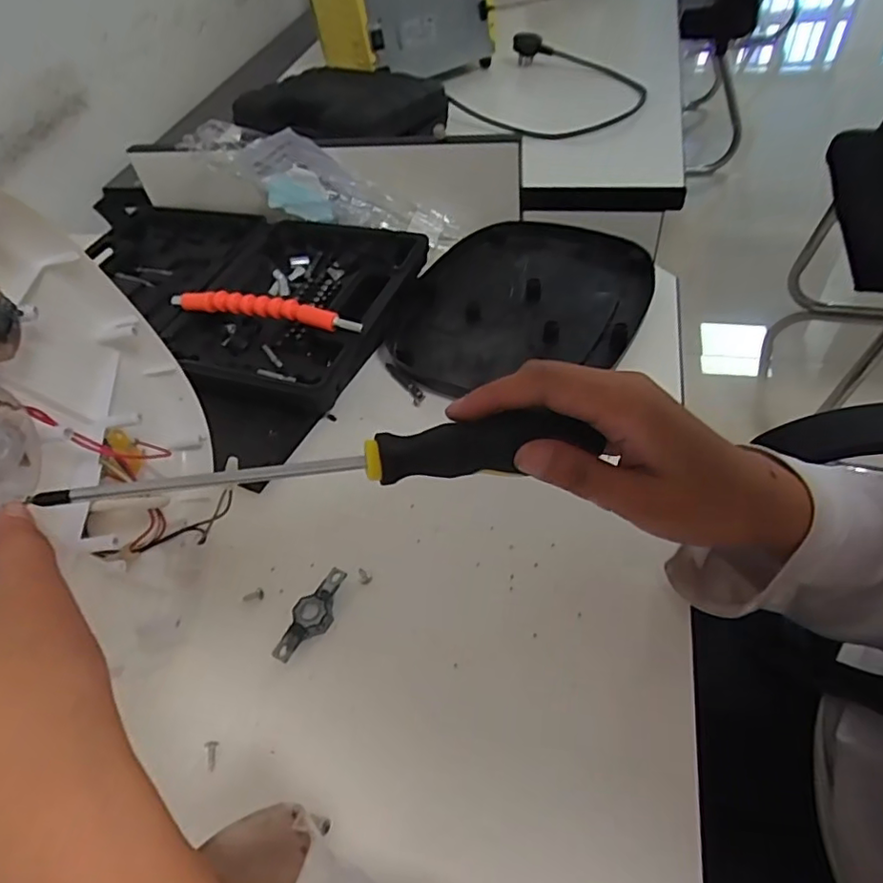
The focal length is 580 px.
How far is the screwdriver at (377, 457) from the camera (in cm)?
24.0
